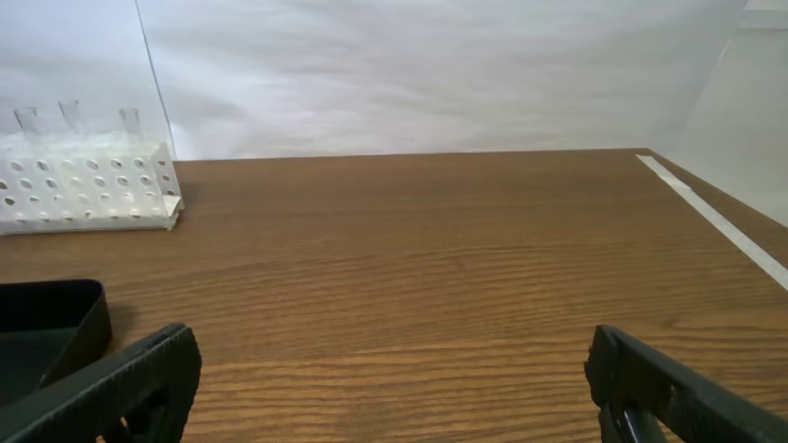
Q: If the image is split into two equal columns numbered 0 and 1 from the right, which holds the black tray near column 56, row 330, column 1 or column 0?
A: Column 1.
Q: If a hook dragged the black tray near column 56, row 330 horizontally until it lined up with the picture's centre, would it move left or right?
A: Right.
